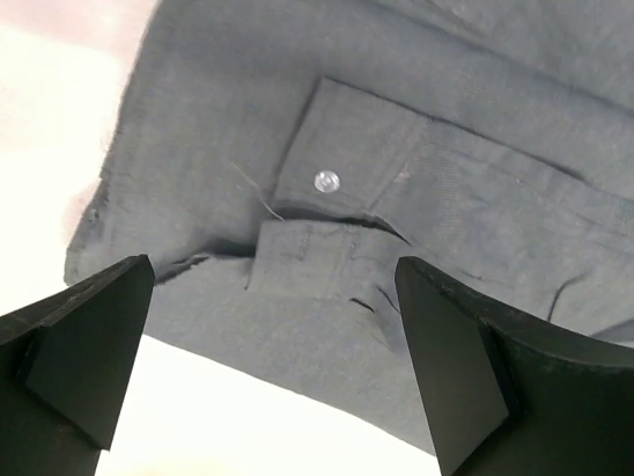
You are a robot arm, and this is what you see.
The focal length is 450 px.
Question: Distance, please: fingertips to the pale button near (326,181). (Unit: cm) Digits only.
Answer: 8.1

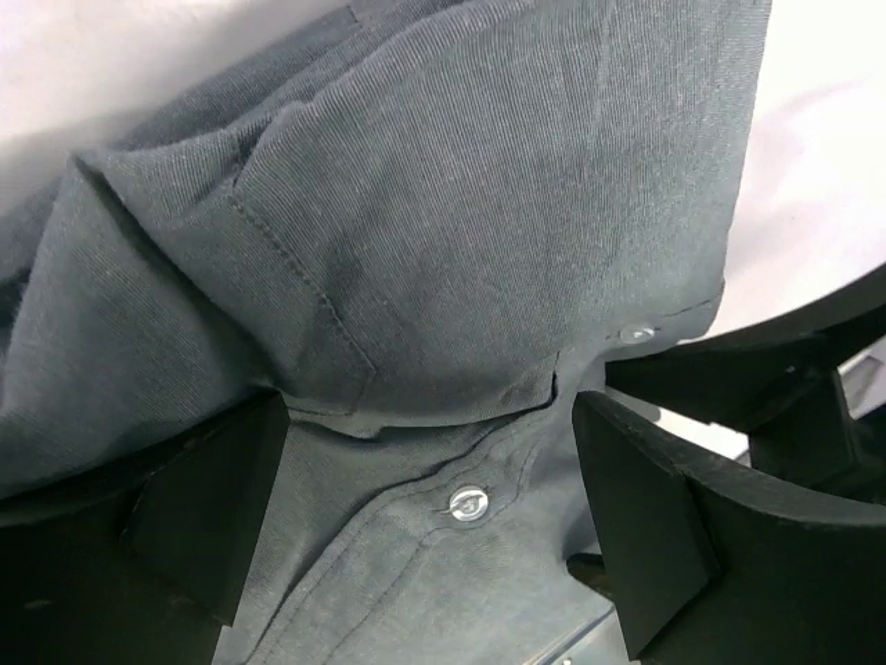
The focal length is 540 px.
Question: Distance, please: fingertips to the pale button. (Unit: cm) Digits only.
Answer: 5.6

